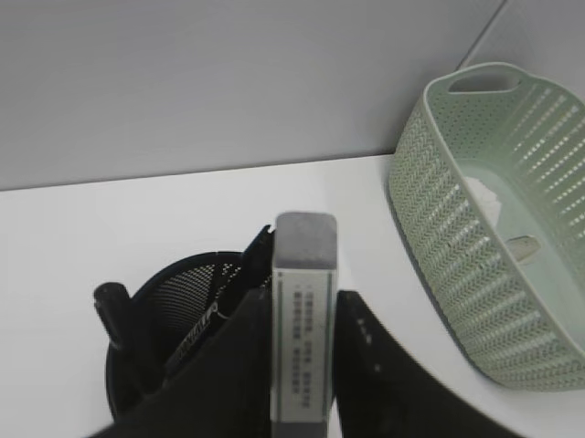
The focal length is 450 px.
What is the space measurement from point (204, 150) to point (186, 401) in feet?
0.80

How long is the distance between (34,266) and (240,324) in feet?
0.68

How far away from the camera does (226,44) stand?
234 mm

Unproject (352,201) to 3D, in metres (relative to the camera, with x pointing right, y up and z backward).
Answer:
(0.045, 0.000, -0.338)

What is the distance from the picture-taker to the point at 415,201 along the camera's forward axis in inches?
11.58

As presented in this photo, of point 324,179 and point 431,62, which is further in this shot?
point 324,179

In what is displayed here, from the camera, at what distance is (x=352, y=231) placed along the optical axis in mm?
323

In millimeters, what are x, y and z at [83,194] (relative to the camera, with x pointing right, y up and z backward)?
(-132, 4, -286)

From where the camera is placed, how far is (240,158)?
0.32 metres

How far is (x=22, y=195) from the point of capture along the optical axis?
27.6cm

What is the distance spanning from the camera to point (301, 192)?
1.083 feet

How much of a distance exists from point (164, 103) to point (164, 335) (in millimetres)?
143

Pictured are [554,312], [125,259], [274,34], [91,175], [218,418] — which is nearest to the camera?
[218,418]

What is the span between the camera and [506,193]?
1.228 ft

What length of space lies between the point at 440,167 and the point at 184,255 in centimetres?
16.3

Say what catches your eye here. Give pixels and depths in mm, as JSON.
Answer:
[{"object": "eraser", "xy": [303, 310], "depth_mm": 106}, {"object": "pen", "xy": [127, 328], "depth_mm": 143}]

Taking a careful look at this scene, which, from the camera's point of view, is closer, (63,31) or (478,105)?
(63,31)

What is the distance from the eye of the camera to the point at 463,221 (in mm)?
250
